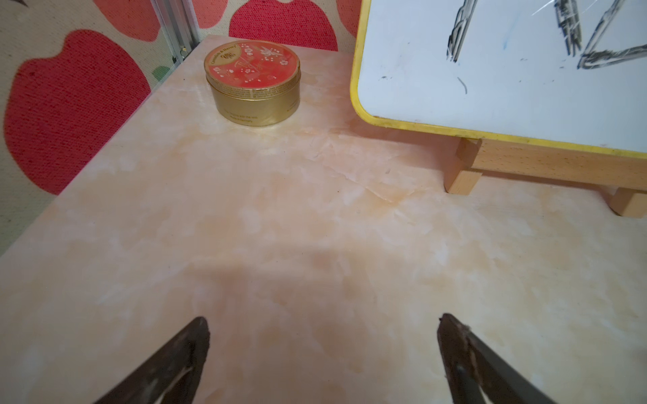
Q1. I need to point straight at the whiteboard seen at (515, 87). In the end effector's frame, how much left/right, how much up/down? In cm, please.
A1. Right 13.8 cm / up 8.2 cm.

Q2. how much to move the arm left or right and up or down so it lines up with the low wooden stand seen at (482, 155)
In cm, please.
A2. Right 11.5 cm / up 4.2 cm.

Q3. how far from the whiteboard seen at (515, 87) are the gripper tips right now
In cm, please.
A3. Approx. 19.6 cm.

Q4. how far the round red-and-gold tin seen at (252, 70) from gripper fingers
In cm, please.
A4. Approx. 22.6 cm.

